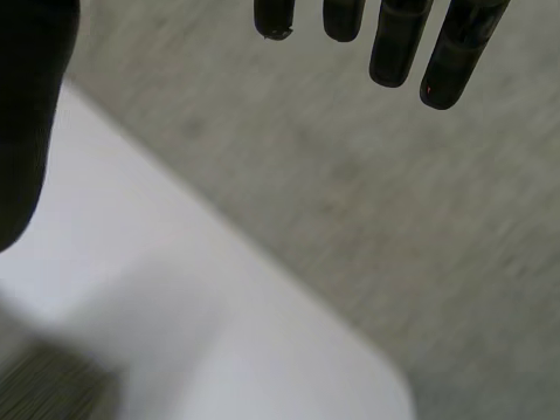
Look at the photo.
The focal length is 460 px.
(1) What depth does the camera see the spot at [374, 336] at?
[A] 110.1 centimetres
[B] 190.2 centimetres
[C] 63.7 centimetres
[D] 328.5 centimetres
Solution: C
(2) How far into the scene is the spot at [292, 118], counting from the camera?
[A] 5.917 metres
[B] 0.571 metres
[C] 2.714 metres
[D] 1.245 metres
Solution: B
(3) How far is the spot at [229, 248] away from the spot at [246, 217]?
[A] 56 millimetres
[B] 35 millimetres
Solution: A
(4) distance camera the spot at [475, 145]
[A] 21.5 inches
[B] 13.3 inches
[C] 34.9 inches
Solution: A
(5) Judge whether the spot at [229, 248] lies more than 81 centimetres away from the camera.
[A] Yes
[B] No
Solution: B
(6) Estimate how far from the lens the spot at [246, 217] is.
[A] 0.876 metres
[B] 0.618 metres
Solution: B
